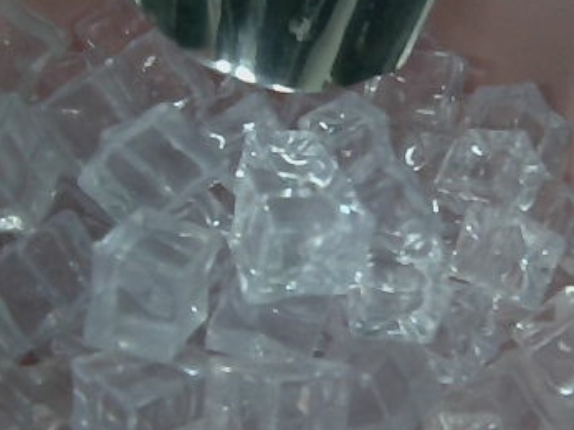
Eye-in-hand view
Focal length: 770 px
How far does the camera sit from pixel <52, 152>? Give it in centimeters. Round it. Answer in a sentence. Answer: Pixel <52, 152> appears at a camera distance of 19 centimeters.
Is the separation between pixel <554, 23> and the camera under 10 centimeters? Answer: no
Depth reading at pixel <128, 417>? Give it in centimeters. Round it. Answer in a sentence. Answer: The photo places pixel <128, 417> at a depth of 16 centimeters.
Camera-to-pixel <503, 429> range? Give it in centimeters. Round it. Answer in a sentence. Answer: From where the picture was taken, pixel <503, 429> is about 17 centimeters away.
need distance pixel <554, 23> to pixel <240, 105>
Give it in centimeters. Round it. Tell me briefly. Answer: Straight-line distance, pixel <554, 23> to pixel <240, 105>: 9 centimeters.
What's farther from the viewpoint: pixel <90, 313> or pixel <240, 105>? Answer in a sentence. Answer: In this photo, of pixel <90, 313> and pixel <240, 105>, the more distant one is pixel <240, 105>.
